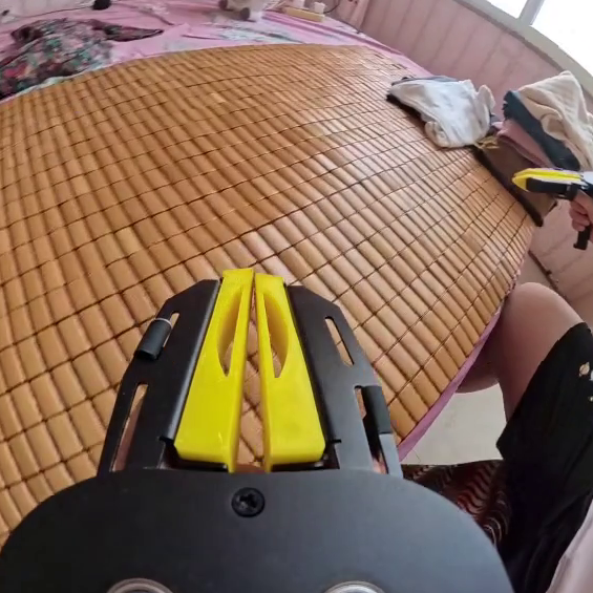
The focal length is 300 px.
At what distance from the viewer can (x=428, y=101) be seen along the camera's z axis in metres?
0.543

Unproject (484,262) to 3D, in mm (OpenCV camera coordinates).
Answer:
(285, -45, 399)

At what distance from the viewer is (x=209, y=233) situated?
0.291 metres

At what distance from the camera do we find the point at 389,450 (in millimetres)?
67

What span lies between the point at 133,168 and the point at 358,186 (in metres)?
0.298

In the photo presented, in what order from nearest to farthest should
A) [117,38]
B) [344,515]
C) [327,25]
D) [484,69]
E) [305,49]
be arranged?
[344,515], [117,38], [305,49], [327,25], [484,69]

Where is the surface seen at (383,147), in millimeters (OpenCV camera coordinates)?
(157, -253, 461)

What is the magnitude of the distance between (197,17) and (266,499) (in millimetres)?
1122

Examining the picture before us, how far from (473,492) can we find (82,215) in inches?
23.88

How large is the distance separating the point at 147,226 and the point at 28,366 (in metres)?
0.181

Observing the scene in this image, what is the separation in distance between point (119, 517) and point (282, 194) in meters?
0.349

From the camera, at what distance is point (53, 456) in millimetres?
160

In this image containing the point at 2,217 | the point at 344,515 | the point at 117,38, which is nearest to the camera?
the point at 344,515

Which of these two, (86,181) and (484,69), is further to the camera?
(484,69)

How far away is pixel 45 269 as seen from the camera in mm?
221

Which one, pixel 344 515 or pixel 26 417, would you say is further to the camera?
pixel 26 417

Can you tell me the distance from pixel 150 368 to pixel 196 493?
39 mm

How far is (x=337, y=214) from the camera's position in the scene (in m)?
0.352

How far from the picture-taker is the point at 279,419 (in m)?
0.070

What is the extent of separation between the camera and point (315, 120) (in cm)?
44.7

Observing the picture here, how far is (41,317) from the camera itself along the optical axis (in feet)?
0.658

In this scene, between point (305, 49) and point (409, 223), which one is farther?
point (305, 49)

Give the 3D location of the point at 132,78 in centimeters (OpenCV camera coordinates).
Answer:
(-29.4, -40.1, 39.3)
